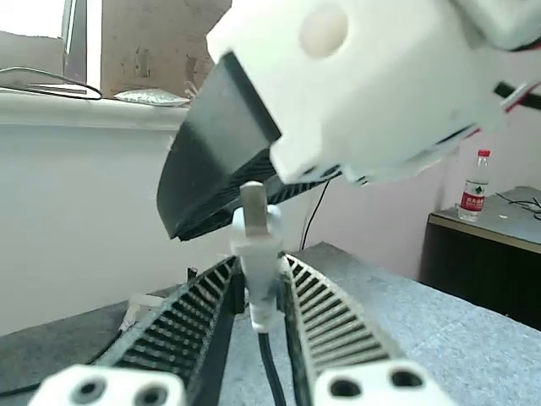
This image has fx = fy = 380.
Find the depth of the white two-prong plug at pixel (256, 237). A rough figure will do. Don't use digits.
eleven centimetres
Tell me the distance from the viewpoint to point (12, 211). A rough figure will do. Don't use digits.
forty-four centimetres
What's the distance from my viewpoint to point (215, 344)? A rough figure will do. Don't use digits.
ten centimetres
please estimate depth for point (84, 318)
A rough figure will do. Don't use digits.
fifty-three centimetres
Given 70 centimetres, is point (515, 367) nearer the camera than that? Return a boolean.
true
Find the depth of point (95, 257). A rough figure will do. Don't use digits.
fifty-one centimetres
